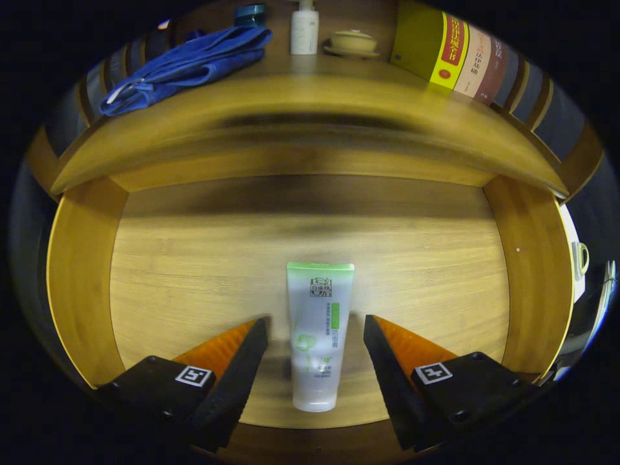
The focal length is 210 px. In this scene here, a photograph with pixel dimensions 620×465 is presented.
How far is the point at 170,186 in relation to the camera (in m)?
0.218

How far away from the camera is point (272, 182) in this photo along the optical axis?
0.706 ft

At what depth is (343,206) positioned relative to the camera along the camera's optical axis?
20.8 cm

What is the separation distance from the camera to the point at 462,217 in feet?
0.672

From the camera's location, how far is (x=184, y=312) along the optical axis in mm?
179

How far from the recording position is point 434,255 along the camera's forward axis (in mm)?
191

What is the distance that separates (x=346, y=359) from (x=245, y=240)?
0.164m

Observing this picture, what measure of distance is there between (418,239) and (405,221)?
2.6 cm

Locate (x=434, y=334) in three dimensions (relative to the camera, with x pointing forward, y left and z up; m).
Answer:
(0.166, -0.129, -0.119)

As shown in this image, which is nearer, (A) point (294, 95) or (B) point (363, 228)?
(A) point (294, 95)

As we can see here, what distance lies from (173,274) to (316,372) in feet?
0.589

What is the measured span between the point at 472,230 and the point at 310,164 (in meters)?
0.208

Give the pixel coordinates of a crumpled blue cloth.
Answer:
(188,64)

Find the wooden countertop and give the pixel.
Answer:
(310, 97)

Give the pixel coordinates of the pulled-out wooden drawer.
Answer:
[81, 277]

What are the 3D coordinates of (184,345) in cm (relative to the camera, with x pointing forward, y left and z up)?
(16.9, 14.0, -14.0)

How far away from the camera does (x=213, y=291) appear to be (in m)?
0.184

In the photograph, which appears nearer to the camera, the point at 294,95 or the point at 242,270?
the point at 294,95

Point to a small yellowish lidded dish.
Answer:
(352,42)

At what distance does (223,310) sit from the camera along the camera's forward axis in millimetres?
179

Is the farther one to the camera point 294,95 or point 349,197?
point 349,197

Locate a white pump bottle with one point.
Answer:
(303, 29)
